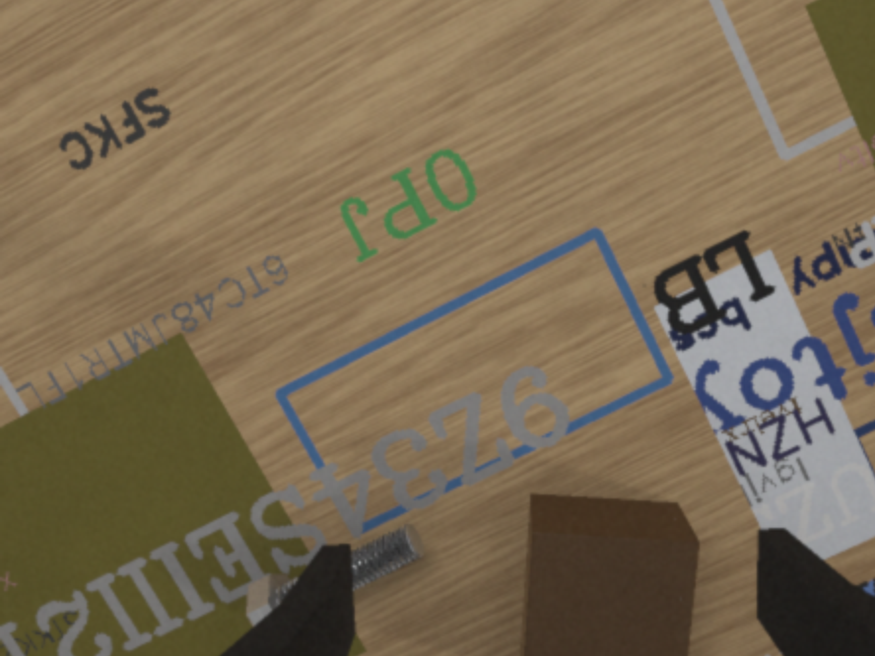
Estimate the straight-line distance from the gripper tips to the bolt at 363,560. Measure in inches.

2.9 in

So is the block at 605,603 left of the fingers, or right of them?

right

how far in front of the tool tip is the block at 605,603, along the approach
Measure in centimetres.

3.8 cm

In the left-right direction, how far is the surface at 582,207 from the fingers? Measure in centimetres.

right: 1.2 cm

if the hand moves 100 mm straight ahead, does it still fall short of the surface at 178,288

nope

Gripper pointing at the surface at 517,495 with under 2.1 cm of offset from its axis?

yep

